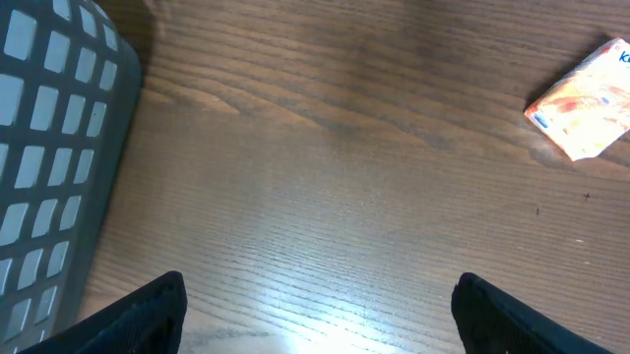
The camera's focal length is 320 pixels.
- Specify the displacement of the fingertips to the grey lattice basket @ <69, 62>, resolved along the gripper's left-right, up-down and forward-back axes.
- 16 cm left, 5 cm up and 14 cm forward.
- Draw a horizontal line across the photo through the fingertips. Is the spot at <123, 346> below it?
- Yes.
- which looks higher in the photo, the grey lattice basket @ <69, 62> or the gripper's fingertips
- The grey lattice basket @ <69, 62>.
